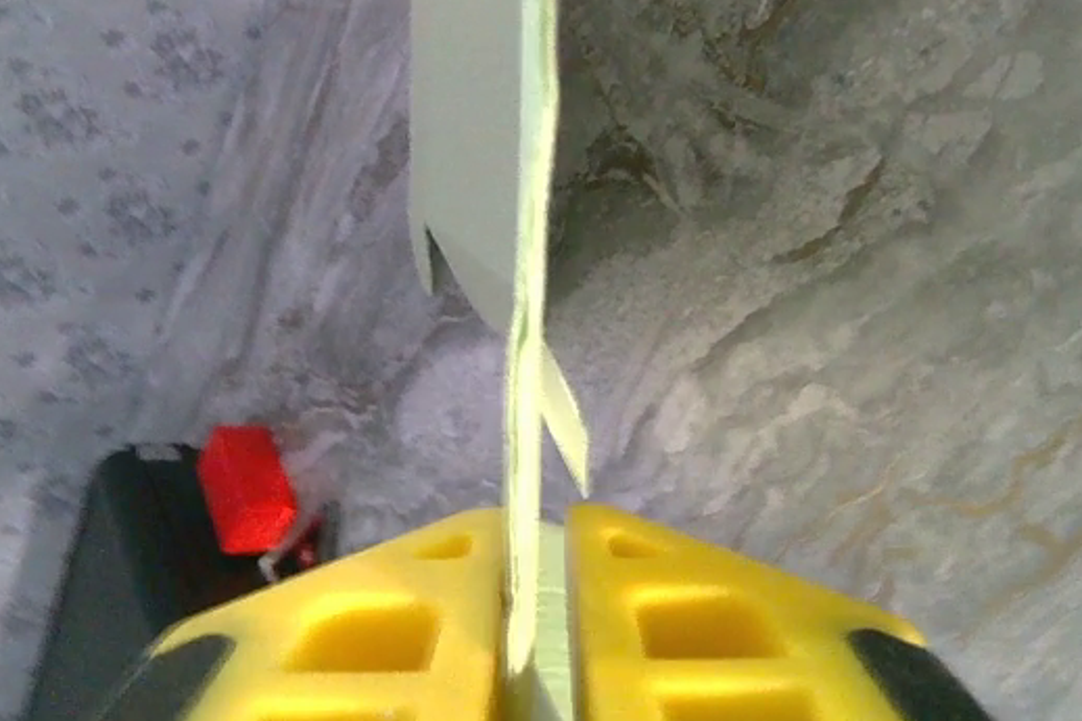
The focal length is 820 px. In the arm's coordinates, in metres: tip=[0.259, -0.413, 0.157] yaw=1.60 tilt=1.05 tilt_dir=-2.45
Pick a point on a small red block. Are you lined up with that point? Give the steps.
Small red block: at (247, 487)
Spot straight below the gripper: (986, 527)
Error right in the image ≈ -0.331 m
Error up in the image ≈ 0.014 m
Image right, in the arm's axes = (cos(yaw), sin(yaw)) = (cos(1.60), sin(1.60)) = (-0.029, 1.000)
Image up, in the arm's axes = (-sin(yaw), cos(yaw)) = (-1.000, -0.029)
Move = error right × image right + error up × image up = -0.331 × (-0.029, 1.000) + 0.014 × (-1.000, -0.029) = (-0.004, -0.331) m
Goal = tip + move = (0.259, -0.413) + (-0.004, -0.331) = (0.255, -0.744) m
Length of the move = √((-0.004)² + (-0.331)²) = 0.331 m
Lined up (within 0.02 m)? 0.331 ≥ 0.02, so no
